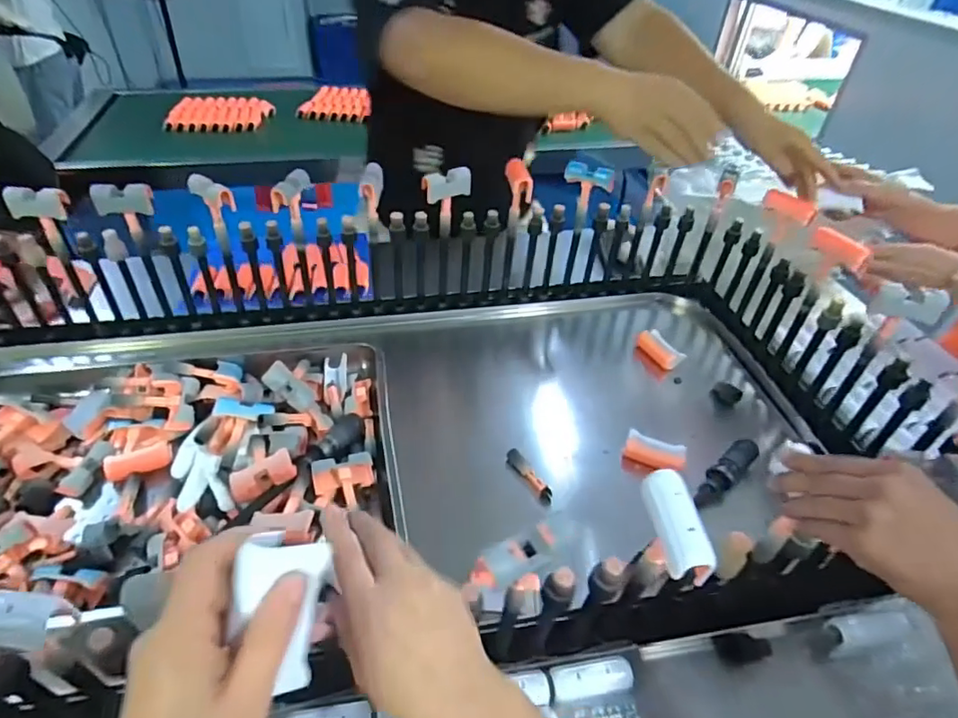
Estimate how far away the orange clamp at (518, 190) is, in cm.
86.3
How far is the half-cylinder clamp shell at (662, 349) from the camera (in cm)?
90.3
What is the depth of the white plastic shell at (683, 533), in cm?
40.2
